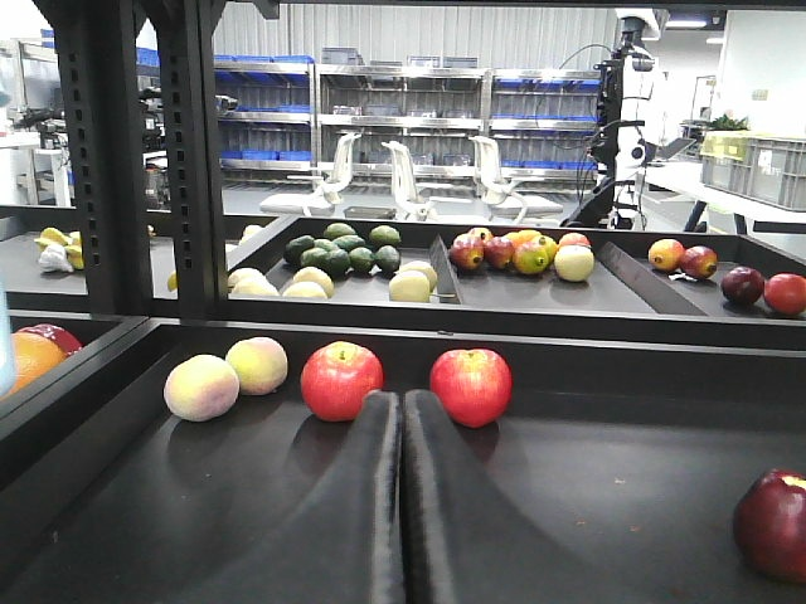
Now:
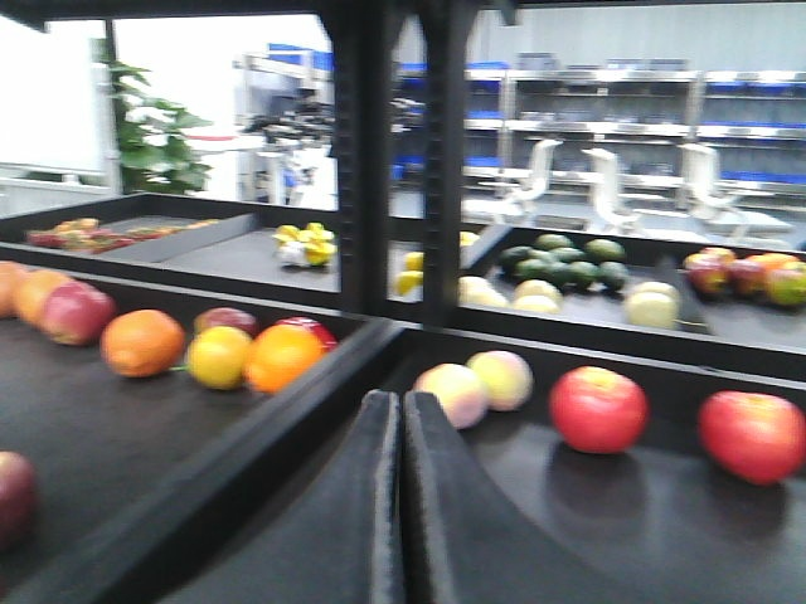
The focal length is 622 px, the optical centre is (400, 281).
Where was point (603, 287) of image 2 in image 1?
[378, 270]
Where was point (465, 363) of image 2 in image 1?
[225, 352]
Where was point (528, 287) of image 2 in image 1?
[300, 274]
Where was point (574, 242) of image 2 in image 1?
[357, 229]
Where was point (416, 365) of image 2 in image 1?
[174, 360]
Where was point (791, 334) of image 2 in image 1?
[530, 297]
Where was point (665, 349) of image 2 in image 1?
[414, 319]
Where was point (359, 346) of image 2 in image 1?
[103, 348]
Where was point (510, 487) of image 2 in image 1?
[255, 464]
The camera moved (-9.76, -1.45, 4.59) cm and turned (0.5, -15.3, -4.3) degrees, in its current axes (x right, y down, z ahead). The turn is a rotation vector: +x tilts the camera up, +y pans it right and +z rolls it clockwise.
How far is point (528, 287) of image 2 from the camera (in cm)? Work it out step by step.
Match in image 1: (300, 274)
Lens distortion: small
Corrected for the turn = (300, 274) rotated by (-0.5, 15.3, 4.3) degrees = (468, 278)
Disparity in x = 468 - 528 = -60 px
Pixels from centre = 468 - 400 = 68 px
Depth = (focal length * move right - pixels from centre * move ahead) / disparity = (622 * (-9.76) - 68 * 4.59) / (-60) = (-6070.72 - 312.12) / (-60) = -6382.84 / (-60) = 106.4 cm
